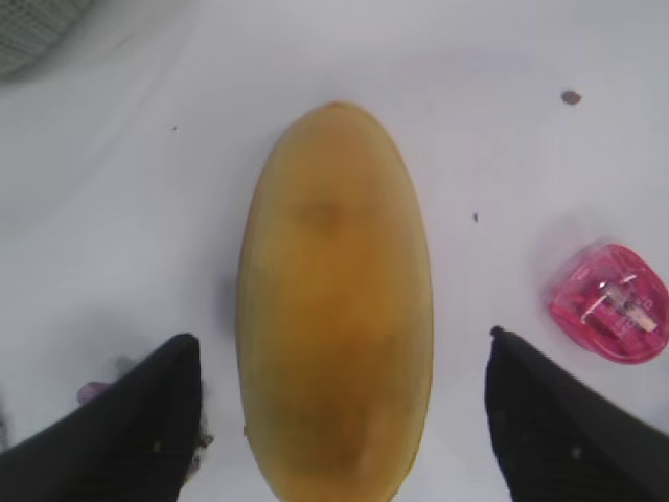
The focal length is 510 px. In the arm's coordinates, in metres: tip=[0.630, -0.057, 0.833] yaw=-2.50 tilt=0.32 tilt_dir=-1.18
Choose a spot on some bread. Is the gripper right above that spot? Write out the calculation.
Bread: at (335, 303)
Going straight down, the gripper lands at: (341, 358)
Gap right in the image ≈ -0.002 m
Gap up in the image ≈ 0.014 m
Image right, in the arm's axes = (cos(yaw), sin(yaw)) = (cos(-2.50), sin(-2.50)) = (-0.801, -0.598)
Image up, in the arm's axes = (-sin(yaw), cos(yaw)) = (0.598, -0.801)
Move = gap right × image right + gap up × image up = -0.002 × (-0.801, -0.598) + 0.014 × (0.598, -0.801) = (0.010, -0.010) m
New position = tip + move = (0.630, -0.057) + (0.010, -0.010) = (0.640, -0.067) m
Distance to move = √(0.010² + (-0.010)²) = 0.014 m
Lined up (within 0.02 m)? 0.014 < 0.02, so yes
